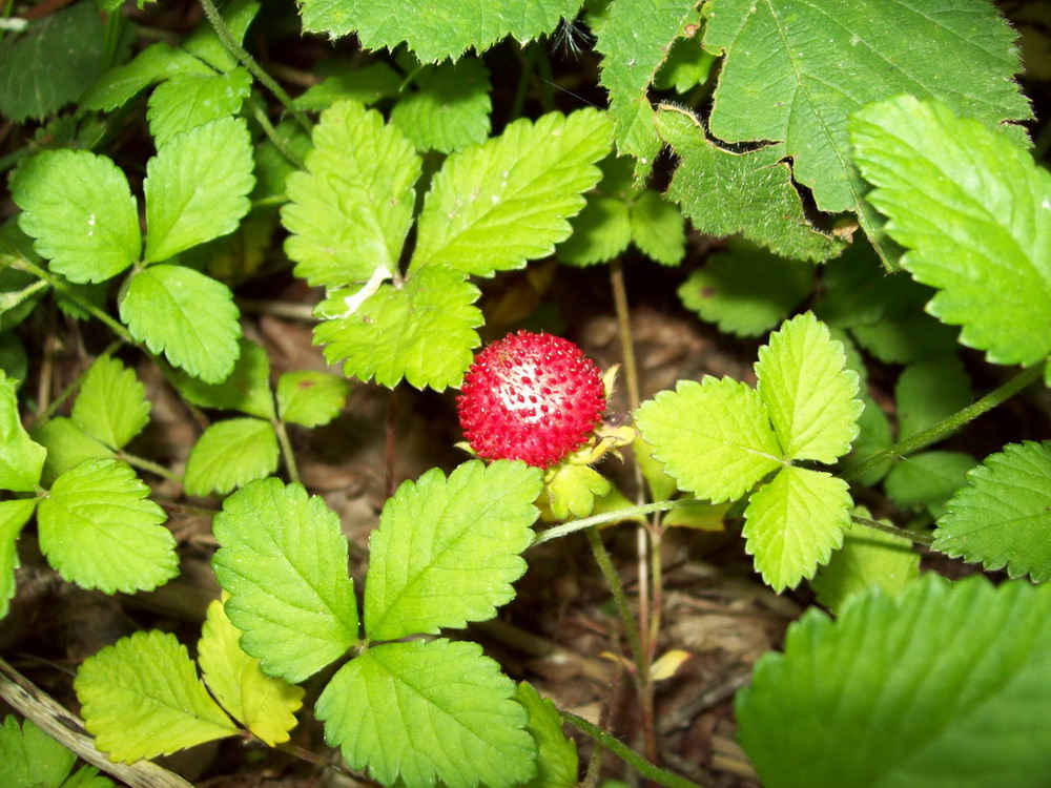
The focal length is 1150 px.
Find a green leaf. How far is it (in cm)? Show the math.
Pixel: (286, 577)
Edge pixels: (259, 482), (311, 674)
Apparent size = sqrt((311 - 259)**2 + (674 - 482)**2) = 199 px
Physical size ~ 1.6 cm
Depth = focal length * physical size / apparent size = 1150 * 1.6 / 199 = 9.2 cm
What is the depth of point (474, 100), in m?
0.12
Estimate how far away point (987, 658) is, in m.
0.07
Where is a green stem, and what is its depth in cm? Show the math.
Pixel: (947, 424)
Edge pixels: (844, 479), (1042, 372)
Apparent size = sqrt((1042 - 844)**2 + (479 - 372)**2) = 225 px
Physical size ~ 1.8 cm
Depth = focal length * physical size / apparent size = 1150 * 1.8 / 225 = 9.2 cm
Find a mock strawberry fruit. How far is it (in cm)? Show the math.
Pixel: (530, 399)
Edge pixels: (460, 418), (601, 380)
Apparent size = sqrt((601 - 460)**2 + (418 - 380)**2) = 146 px
Physical size ~ 1.2 cm
Depth = focal length * physical size / apparent size = 1150 * 1.2 / 146 = 9.5 cm
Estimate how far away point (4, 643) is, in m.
0.12
